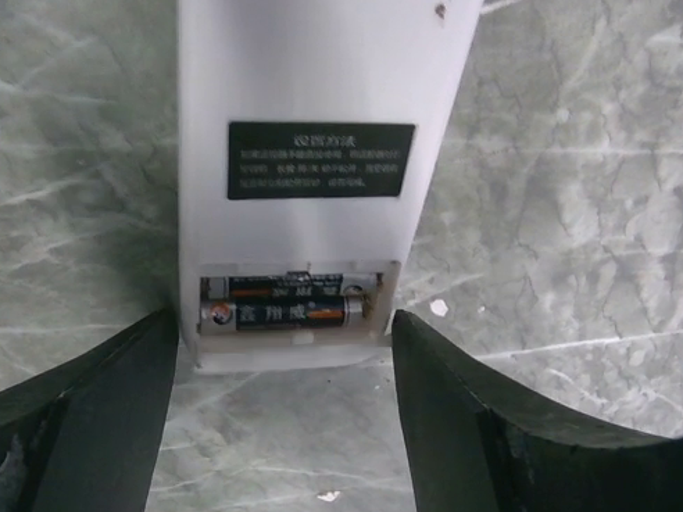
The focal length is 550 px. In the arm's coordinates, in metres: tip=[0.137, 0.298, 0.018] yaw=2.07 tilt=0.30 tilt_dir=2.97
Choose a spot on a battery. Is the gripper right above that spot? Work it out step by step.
Battery: pixel (245, 314)
Going straight down, the gripper lands at: (280, 323)
Offset right in the image ≈ -0.010 m
Offset up in the image ≈ 0.012 m
Image right, in the arm's axes = (cos(yaw), sin(yaw)) = (cos(2.07), sin(2.07)) = (-0.479, 0.878)
Image up, in the arm's axes = (-sin(yaw), cos(yaw)) = (-0.878, -0.479)
Move = offset right × image right + offset up × image up = -0.010 × (-0.479, 0.878) + 0.012 × (-0.878, -0.479) = (-0.006, -0.015) m
Target = tip + move = (0.137, 0.298) + (-0.006, -0.015) = (0.131, 0.283) m
Distance to move = √((-0.006)² + (-0.015)²) = 0.016 m
Lined up (within 0.02 m)? 0.016 < 0.02, so yes
